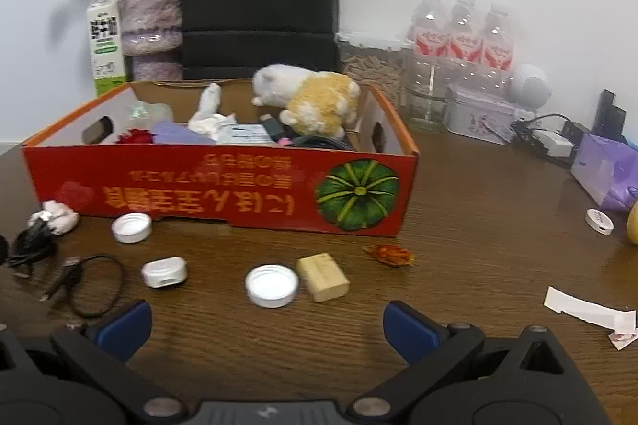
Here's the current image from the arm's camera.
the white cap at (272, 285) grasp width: 3.3 centimeters
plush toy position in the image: (316, 95)
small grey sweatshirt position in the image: not in this picture
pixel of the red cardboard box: (221, 198)
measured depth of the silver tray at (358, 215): not in view
